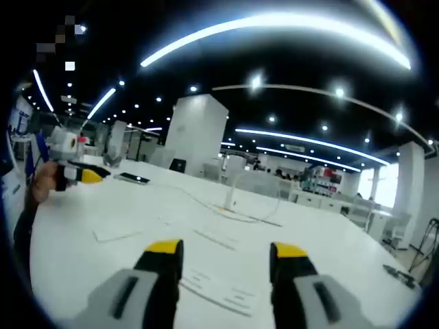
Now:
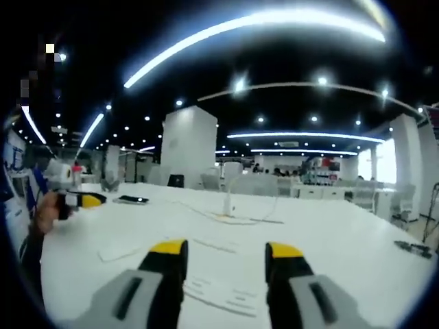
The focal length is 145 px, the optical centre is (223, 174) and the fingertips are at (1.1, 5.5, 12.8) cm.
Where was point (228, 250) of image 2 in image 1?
[227, 246]
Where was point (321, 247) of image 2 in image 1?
[318, 255]
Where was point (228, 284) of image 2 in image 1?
[227, 281]
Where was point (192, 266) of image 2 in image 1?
[190, 260]
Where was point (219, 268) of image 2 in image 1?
[218, 263]
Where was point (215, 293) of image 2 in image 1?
[214, 289]
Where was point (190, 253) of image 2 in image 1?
[185, 252]
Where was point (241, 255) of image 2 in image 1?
[239, 252]
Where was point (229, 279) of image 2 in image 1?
[228, 276]
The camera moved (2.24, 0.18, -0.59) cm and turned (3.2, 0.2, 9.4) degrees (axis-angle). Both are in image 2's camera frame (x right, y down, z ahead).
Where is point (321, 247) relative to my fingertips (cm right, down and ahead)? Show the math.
Match in image 1: (318, 255)
Lens distortion: too large to triangulate
Depth by eye ≈ 23.7 cm
Right of the camera ≈ 21.8 cm
Down from the camera ≈ 16.1 cm
Offset = (right, down, depth) - fingertips = (21.8, 16.1, 23.7) - (1.1, 5.5, 12.8) = (20.7, 10.6, 10.9) cm
Would closing now pinch that exact spot? no
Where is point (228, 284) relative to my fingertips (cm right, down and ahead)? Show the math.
Match in image 1: (227, 281)
Lens distortion: too large to triangulate
Depth by eye ≈ 15.8 cm
Right of the camera ≈ 0.8 cm
Down from the camera ≈ 15.1 cm
Offset = (right, down, depth) - fingertips = (0.8, 15.1, 15.8) - (1.1, 5.5, 12.8) = (-0.3, 9.6, 3.0) cm
Would closing now pinch that exact spot? no
